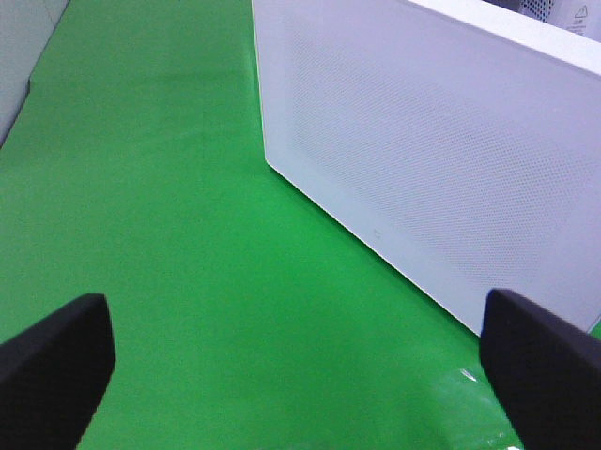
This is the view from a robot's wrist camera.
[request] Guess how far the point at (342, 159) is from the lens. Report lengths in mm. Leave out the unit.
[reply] 422
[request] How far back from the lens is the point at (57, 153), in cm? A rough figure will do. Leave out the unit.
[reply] 58
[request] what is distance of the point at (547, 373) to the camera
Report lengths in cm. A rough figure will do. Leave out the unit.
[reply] 9
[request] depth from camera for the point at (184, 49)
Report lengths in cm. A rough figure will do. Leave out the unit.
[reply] 75
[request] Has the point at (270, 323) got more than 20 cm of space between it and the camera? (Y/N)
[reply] Y.
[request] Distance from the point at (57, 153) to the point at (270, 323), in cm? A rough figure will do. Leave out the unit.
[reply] 36
